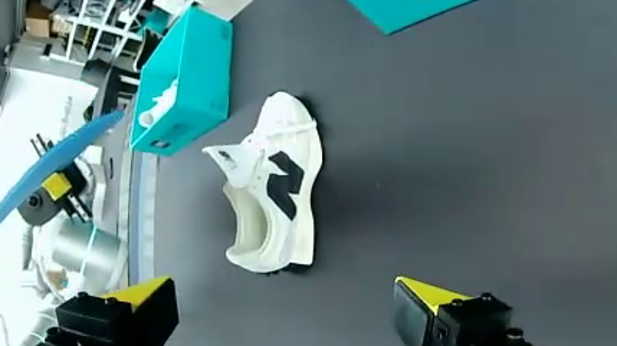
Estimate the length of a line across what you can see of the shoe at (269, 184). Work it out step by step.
Physical span ≈ 21.2 cm
Edge pixels: (257, 124), (287, 265)
Apparent span = √((287 - 257)² + (265 - 124)²) = 144 px
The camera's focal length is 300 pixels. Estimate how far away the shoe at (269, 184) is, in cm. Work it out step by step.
Distance = focal length × physical span / apparent span = 300 × 21.2 / 144 = 44.2 cm
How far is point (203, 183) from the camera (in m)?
0.738
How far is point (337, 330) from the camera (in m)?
0.394
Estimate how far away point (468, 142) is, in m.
0.303
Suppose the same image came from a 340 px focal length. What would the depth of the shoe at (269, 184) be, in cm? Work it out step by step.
Distance = focal length × physical span / apparent span = 340 × 21.2 / 144 = 50.1 cm
